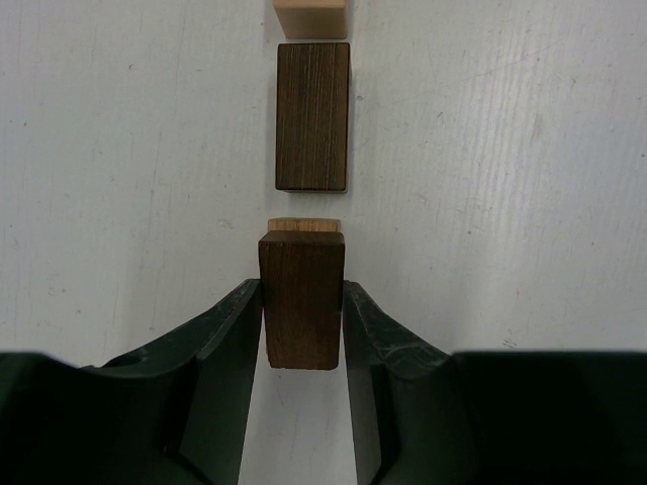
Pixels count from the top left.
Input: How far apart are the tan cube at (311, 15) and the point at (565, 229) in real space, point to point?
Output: About 149 mm.
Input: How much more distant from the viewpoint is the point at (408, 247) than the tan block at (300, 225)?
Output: About 30 mm.
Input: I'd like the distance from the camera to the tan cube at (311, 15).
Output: About 165 mm.
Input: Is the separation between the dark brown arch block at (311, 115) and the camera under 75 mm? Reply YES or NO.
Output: NO.
